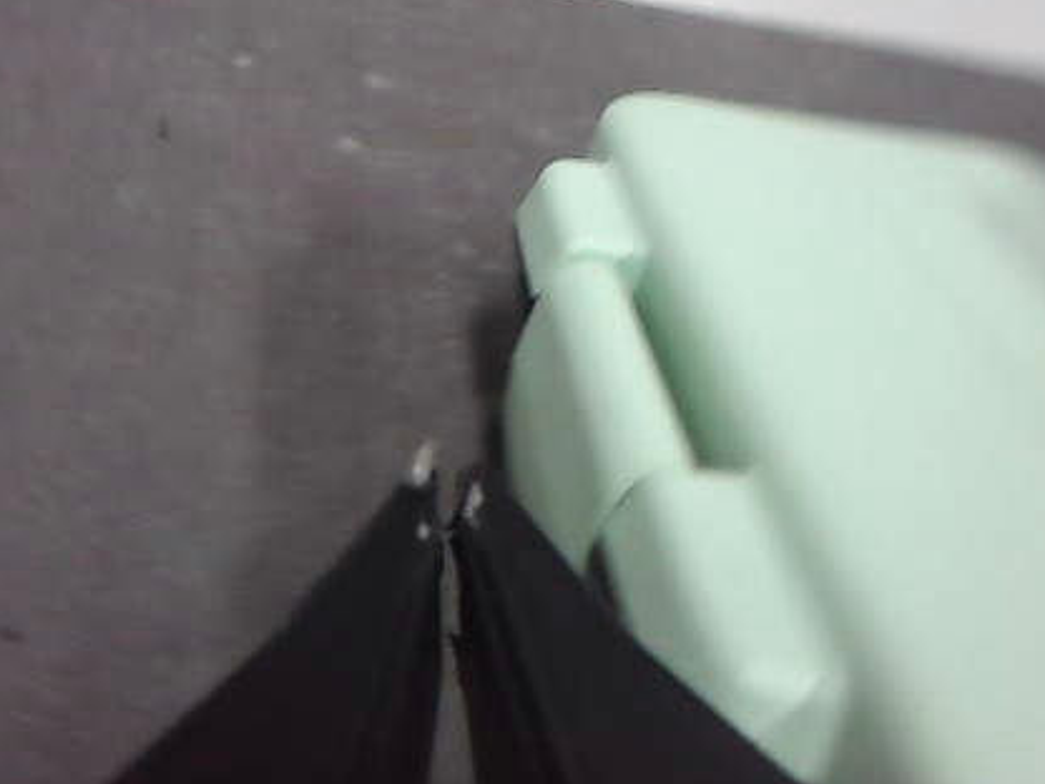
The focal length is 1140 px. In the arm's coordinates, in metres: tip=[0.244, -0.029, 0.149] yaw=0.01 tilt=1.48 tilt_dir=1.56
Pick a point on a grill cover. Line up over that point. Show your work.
Grill cover: pixel (882, 403)
Spot straight below the gripper: below the picture
Offset right in the picture ≈ 0.097 m
Offset up in the picture ≈ 0.097 m
Picture right, in the arm's axes = (cos(yaw), sin(yaw)) = (cos(0.01), sin(0.01)) = (1.000, 0.010)
Picture up, in the arm's axes = (-sin(yaw), cos(yaw)) = (-0.010, 1.000)
Move = offset right * picture right + offset up * picture up = 0.097 * (1.000, 0.010) + 0.097 * (-0.010, 1.000) = (0.096, 0.098) m
Target = tip + move = (0.244, -0.029) + (0.096, 0.098) = (0.340, 0.069) m
Distance to move = sqrt(0.096^2 + 0.098^2) = 0.137 m
Lined up already (within 0.02 m)? 0.137 >= 0.02, so no
